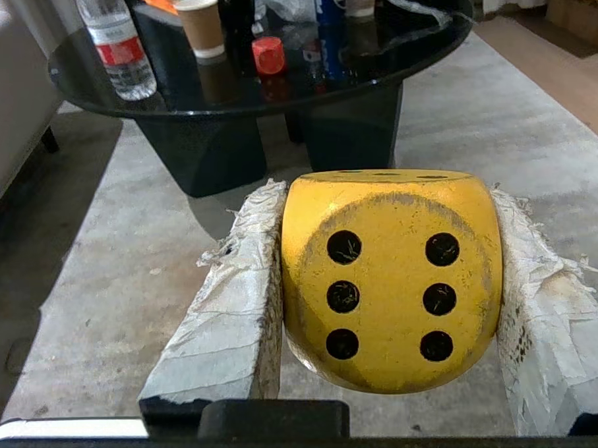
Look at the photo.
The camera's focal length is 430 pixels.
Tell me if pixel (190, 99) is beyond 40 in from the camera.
Nope.
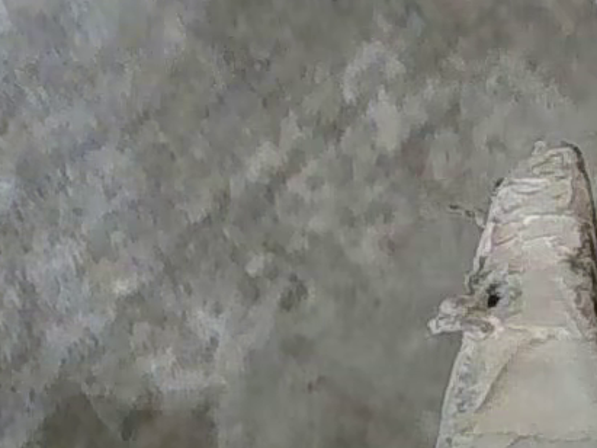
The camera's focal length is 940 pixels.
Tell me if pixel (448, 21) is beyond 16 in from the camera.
Yep.
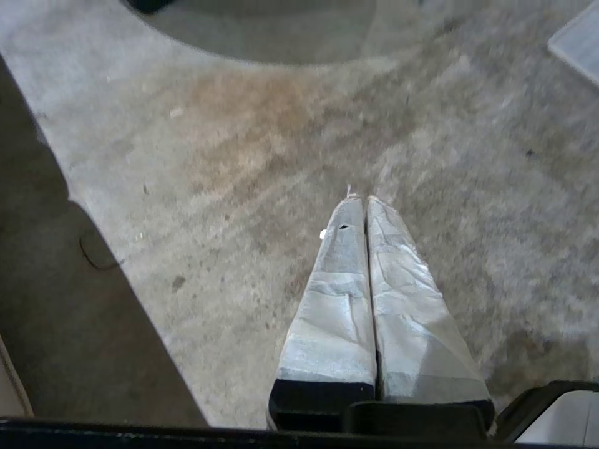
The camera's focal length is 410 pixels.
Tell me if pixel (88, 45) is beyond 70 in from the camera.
Nope.
